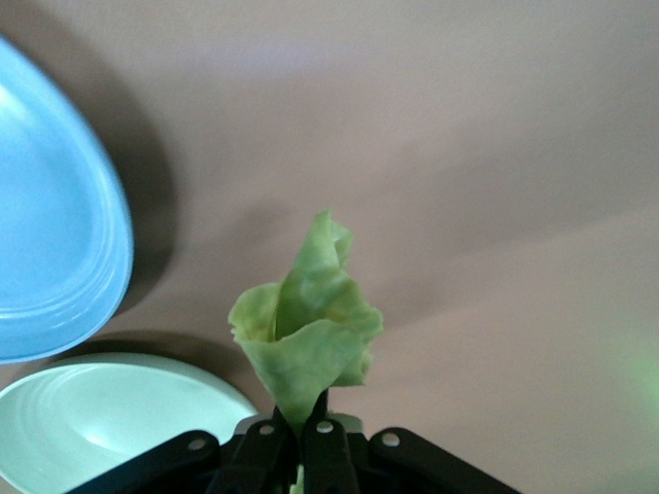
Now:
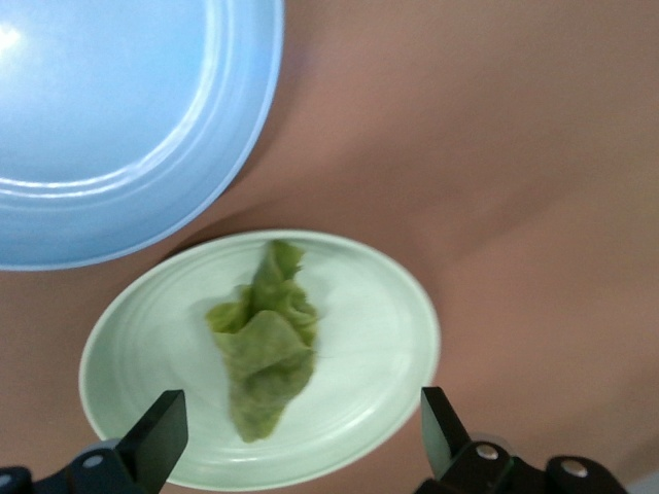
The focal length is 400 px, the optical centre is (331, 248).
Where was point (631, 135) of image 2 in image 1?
[466, 325]
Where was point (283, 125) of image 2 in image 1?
[156, 281]
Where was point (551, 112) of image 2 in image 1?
[389, 301]
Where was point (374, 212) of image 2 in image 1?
[233, 346]
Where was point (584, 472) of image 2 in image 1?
on the gripper
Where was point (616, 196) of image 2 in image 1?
[454, 365]
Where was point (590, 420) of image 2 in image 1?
out of view
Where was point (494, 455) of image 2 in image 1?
on the gripper
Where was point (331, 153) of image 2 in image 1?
[195, 303]
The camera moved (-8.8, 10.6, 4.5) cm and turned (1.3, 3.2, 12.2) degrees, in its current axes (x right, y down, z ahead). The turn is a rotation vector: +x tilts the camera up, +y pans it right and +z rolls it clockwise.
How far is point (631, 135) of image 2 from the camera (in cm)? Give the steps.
In image 1: (466, 325)
Lens distortion: small
With the camera's turn undone = (466, 325) rotated by (-1.3, -3.2, -12.2) degrees = (456, 305)
Disparity in x = 456 - 631 = -175 px
Pixels from centre = 456 - 331 = 125 px
Depth = (focal length * move right - pixels from centre * move ahead) / disparity = (400 * (-8.8) - 125 * 4.5) / (-175) = (-3520 - 562.5) / (-175) = -4082.5 / (-175) = 23.3 cm
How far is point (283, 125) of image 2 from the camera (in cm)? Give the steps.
In image 1: (156, 281)
Lens distortion: small
With the camera's turn undone = (156, 281) rotated by (-1.3, -3.2, -12.2) degrees = (141, 331)
Disparity in y = 331 - 125 = 206 px
Pixels from centre = 331 - 248 = 83 px
Depth = (focal length * move down - pixels from centre * move ahead) / disparity = (400 * 10.6 - 83 * 4.5) / 206 = (4240 - 373.5) / 206 = 3866.5 / 206 = 18.8 cm
